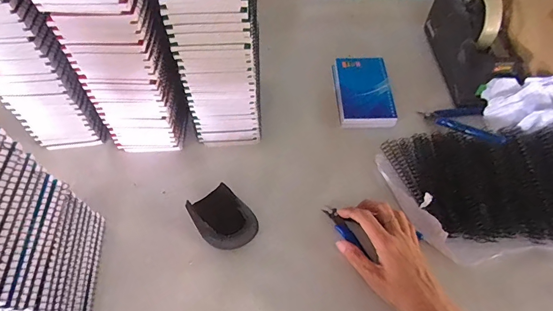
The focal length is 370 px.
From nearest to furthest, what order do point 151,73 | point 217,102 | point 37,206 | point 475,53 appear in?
point 37,206, point 151,73, point 217,102, point 475,53

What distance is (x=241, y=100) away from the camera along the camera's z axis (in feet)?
1.603

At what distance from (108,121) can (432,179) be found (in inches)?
17.56

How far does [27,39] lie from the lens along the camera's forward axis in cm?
39.8

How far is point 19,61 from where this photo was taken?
16.67 inches

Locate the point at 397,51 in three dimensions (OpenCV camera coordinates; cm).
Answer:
(21.8, -18.6, 67.3)

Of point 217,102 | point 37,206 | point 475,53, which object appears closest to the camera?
point 37,206

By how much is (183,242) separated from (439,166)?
0.363 metres

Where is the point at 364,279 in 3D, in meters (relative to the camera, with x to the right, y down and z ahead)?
(0.102, 0.144, 0.432)

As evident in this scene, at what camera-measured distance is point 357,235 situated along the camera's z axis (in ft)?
1.535

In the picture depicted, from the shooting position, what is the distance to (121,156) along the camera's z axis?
0.550 metres

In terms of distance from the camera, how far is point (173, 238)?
0.474 m

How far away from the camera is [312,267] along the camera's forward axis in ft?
1.495

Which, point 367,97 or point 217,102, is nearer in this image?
point 217,102

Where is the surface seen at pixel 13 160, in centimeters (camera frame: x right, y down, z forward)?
(-23.4, 0.5, 33.2)

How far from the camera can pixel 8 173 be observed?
325 mm

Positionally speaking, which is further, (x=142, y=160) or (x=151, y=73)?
(x=142, y=160)

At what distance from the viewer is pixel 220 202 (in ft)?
1.565

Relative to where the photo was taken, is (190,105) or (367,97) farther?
(367,97)

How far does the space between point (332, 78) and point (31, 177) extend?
442mm

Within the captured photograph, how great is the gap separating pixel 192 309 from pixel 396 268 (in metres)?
0.237

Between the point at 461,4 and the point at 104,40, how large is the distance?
53.2 centimetres

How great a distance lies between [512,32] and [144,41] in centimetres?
53.3
